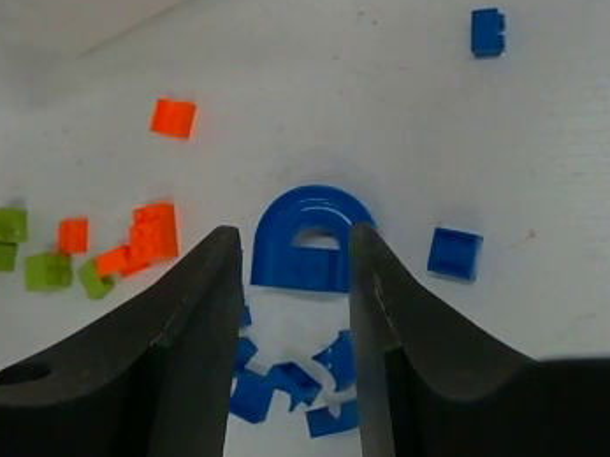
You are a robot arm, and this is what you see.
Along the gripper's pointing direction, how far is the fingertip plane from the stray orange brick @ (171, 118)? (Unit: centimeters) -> Around 12.9cm to go.
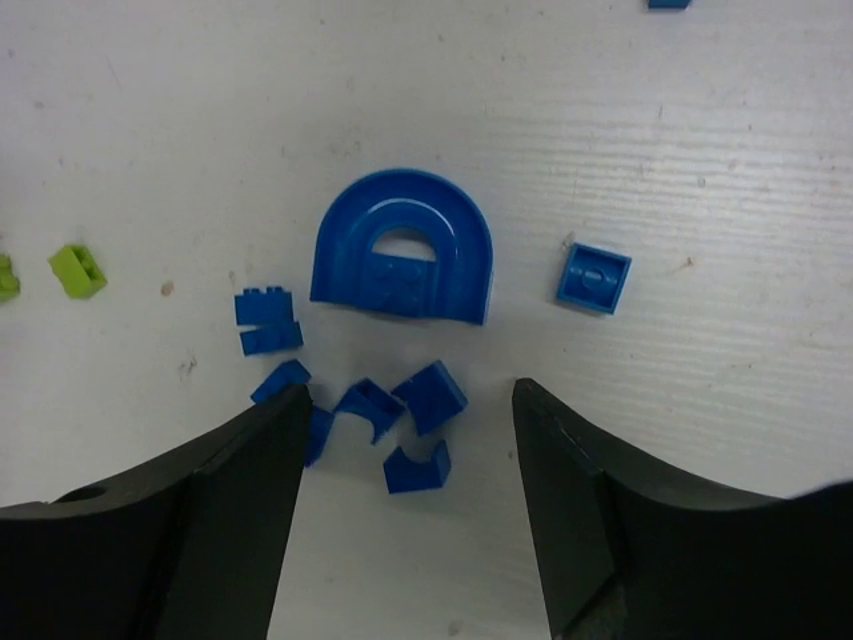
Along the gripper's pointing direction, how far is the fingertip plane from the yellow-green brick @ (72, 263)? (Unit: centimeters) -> Around 4.6cm to go.
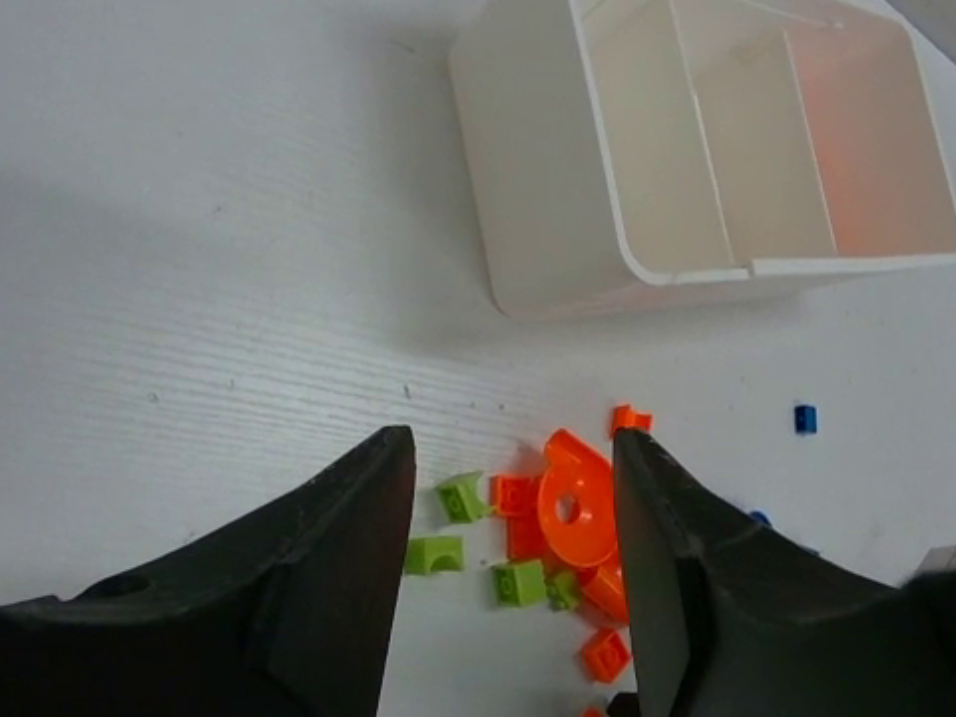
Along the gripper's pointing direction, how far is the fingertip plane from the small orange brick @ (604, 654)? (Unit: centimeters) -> Around 2.7cm to go.
